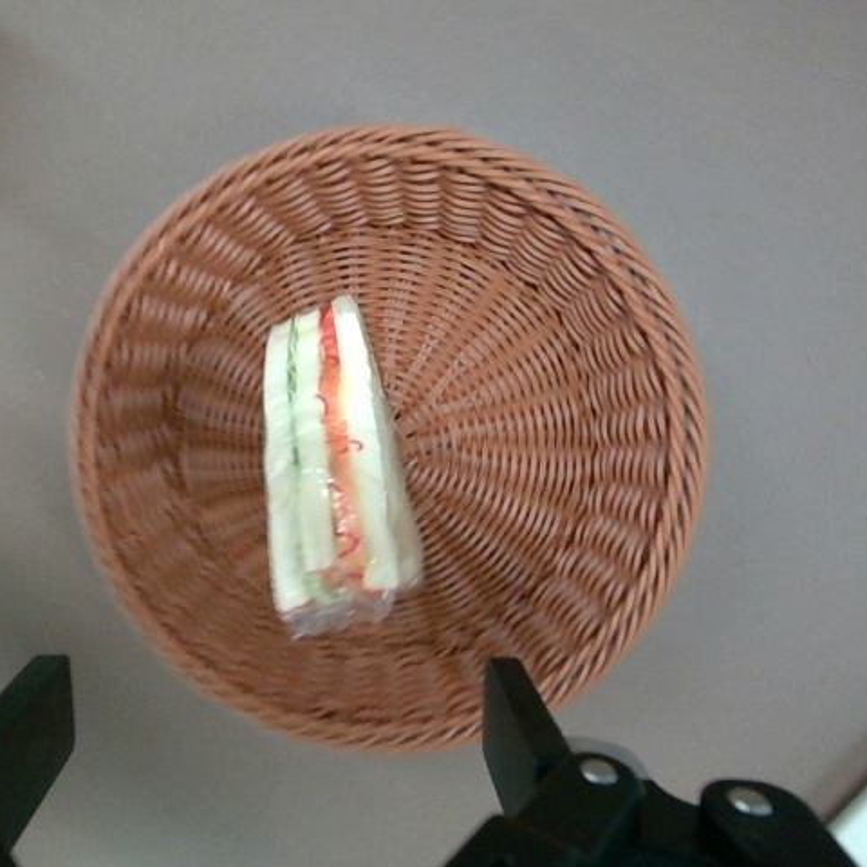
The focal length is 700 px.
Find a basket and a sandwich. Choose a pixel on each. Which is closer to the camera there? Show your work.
Basket: at (604, 327), depth ≈ 32.0 cm
Sandwich: at (335, 470), depth ≈ 28.5 cm
Compare the depths: 28.5 < 32.0
Closer to the camera: sandwich
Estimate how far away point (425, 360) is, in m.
0.351
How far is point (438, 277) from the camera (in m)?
0.348
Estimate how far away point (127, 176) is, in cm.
37.3
